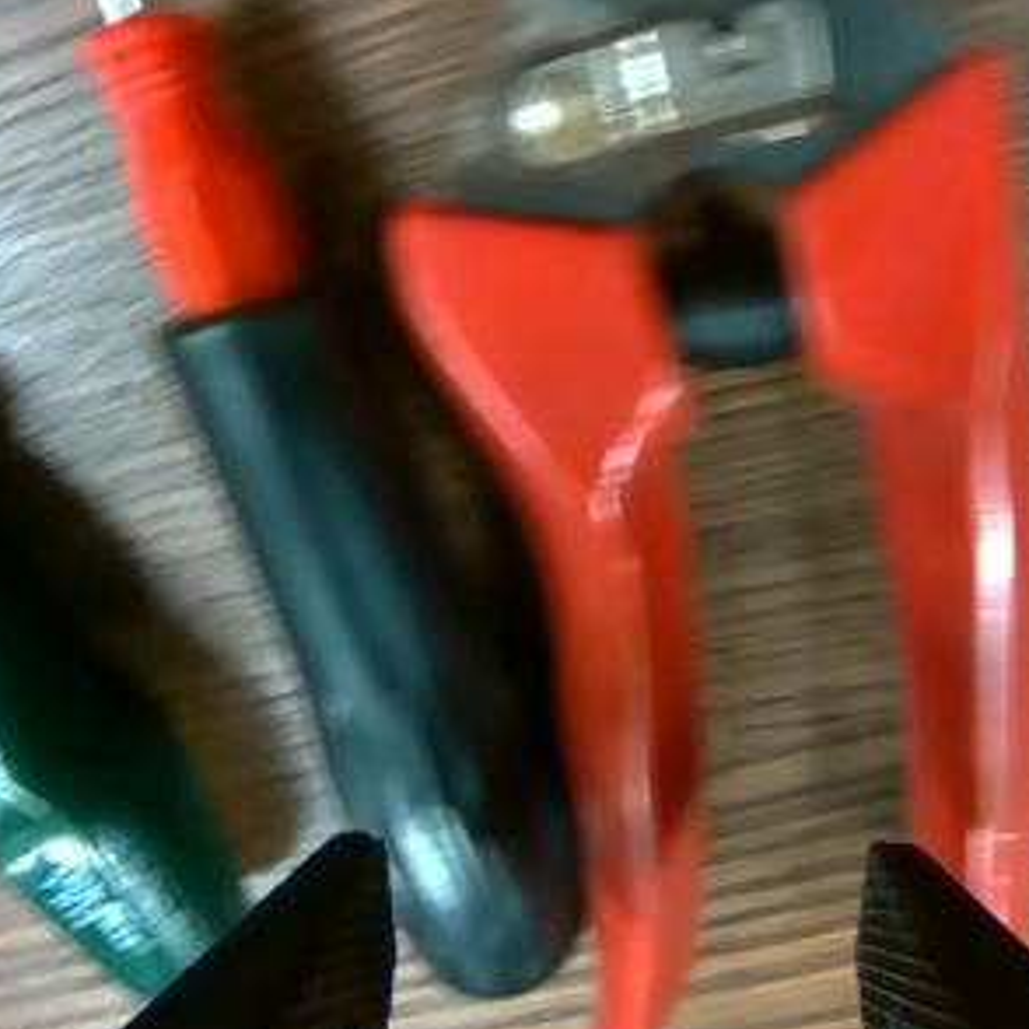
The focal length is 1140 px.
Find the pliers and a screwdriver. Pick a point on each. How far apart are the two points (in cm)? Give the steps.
Pliers: at (729, 57), depth ≈ 8.9 cm
Screwdriver: at (435, 726), depth ≈ 10.3 cm
Offset across the image ≈ 6.1 cm
Depth offset = 10.3 − 8.9 = 1.4 cm
Straight-line distance = √(offset across the image² + depth offset²) = √(6.1² + 1.4²) = 6.3 cm
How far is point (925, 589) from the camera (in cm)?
9.7
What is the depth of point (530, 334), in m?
0.089
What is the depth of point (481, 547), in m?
0.112
